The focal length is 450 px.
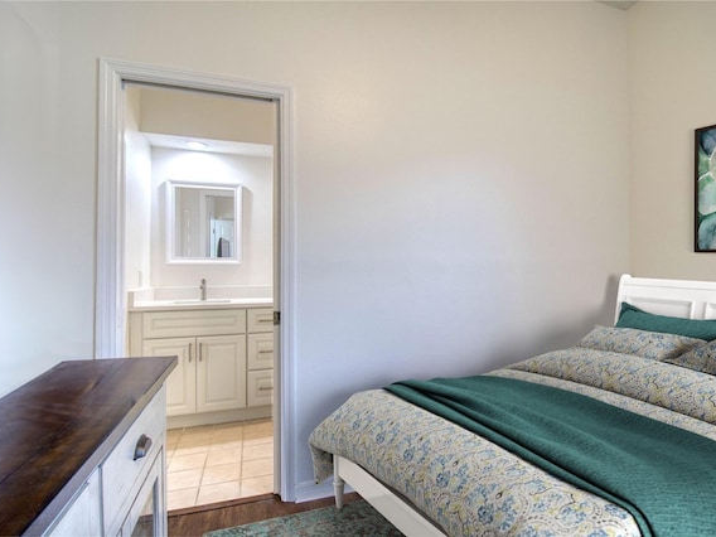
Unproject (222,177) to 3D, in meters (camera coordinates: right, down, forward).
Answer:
(-1.28, -0.87, 4.27)

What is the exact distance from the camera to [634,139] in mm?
3218

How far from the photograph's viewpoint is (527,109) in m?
2.96

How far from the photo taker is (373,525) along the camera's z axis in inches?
83.5

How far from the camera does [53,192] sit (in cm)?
200

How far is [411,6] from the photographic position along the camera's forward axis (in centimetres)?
266

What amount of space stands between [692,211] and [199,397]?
3.75 metres

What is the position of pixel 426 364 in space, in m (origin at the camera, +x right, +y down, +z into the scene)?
(0.42, 0.59, 2.71)

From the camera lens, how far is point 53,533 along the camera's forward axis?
0.67 meters

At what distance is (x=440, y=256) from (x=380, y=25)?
1400mm

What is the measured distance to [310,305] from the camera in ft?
7.99

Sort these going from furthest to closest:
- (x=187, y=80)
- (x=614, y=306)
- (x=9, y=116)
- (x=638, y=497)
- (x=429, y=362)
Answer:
(x=614, y=306) > (x=429, y=362) > (x=187, y=80) > (x=9, y=116) > (x=638, y=497)

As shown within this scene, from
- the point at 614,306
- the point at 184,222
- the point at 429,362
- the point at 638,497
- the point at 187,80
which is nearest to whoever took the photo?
the point at 638,497

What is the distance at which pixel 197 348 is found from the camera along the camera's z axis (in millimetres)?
3516

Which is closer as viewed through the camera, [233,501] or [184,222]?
[233,501]

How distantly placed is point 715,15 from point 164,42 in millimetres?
3212

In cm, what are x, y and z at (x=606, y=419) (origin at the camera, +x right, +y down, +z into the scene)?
(92, 55, 160)

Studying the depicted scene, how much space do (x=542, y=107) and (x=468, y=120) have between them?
623 millimetres

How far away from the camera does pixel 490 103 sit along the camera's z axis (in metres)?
2.86

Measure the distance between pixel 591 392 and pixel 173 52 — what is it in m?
2.50

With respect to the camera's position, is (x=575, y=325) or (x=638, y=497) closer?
(x=638, y=497)

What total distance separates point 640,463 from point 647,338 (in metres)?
1.19

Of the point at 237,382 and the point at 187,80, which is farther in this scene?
the point at 237,382
